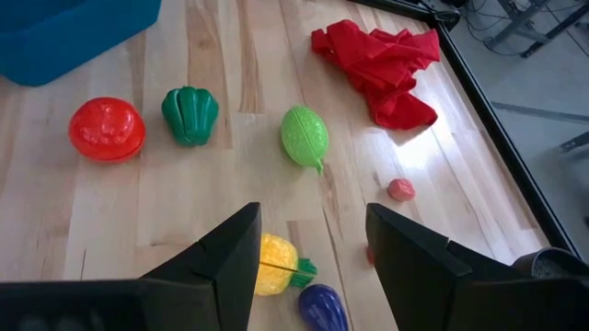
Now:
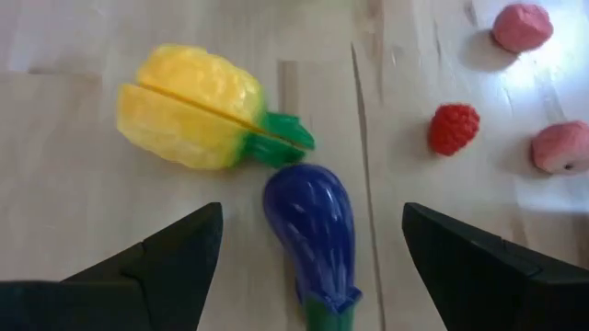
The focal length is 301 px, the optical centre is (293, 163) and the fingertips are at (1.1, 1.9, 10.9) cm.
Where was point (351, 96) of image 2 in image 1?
[327, 238]
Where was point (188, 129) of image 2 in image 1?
[269, 278]
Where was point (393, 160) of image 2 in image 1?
[353, 273]
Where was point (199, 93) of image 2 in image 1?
[275, 260]
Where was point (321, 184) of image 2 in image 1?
[328, 294]
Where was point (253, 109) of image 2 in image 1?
[294, 262]
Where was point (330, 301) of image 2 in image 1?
out of view
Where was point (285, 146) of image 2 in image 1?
[307, 277]
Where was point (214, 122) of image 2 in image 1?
[281, 273]
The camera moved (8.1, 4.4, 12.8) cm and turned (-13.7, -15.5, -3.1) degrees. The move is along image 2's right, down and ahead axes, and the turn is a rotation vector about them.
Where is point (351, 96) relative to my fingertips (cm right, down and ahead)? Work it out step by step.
Same point in image 1: (327, 238)
Lens distortion: small
Without the rotation = (327, 238) rotated by (13.7, 15.5, 3.1) degrees = (410, 171)
Disparity in y = 171 - 96 = 75 px
Pixels from centre = 171 - 163 = 8 px
Depth = (focal length × move down - pixels from centre × move ahead) / disparity = (301 × 4.4 - 8 × 12.8) / 75 = (1324.4 - 102.4) / 75 = 1222 / 75 = 16.3 cm
Right of the camera = (x - centre x) × depth / focal length = (351 - 293) × 16.3 / 301 = 3.1 cm
Down from the camera = (y - centre y) × depth / focal length = (96 - 163) × 16.3 / 301 = -3.6 cm
Offset = (right, down, depth) - fingertips = (3.1, -3.6, 16.3) - (1.1, 1.9, 10.9) = (2.0, -5.5, 5.4) cm
Between the fingers? no
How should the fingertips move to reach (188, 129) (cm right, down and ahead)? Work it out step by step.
Same point in image 1: (269, 278)
Lens distortion: small
Without the rotation = (269, 278) rotated by (13.7, 15.5, 3.1) degrees = (346, 202)
Disparity in x = 346 - 188 = 158 px
Pixels from centre = 346 - 293 = 53 px
Depth = (focal length × move right - pixels from centre × move ahead) / disparity = (301 × 8.1 - 53 × 12.8) / 158 = (2438.1 - 678.4) / 158 = 1759.7 / 158 = 11.1 cm
Right of the camera = (x - centre x) × depth / focal length = (188 - 293) × 11.1 / 301 = -3.9 cm
Down from the camera = (y - centre y) × depth / focal length = (129 - 163) × 11.1 / 301 = -1.3 cm
Offset = (right, down, depth) - fingertips = (-3.9, -1.3, 11.1) - (1.1, 1.9, 10.9) = (-5.0, -3.2, 0.2) cm
Between the fingers? no
